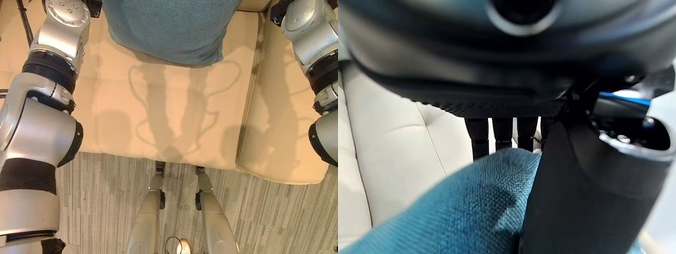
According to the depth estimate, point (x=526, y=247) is 7.5 cm from the camera.
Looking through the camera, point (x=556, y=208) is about 6.2 cm away.
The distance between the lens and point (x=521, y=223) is 8.3 cm.
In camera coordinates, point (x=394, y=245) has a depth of 6.9 cm.
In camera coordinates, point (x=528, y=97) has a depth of 6.3 cm.
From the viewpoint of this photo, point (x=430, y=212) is 7.8 cm away.
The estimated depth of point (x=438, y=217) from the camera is 7.6 cm.
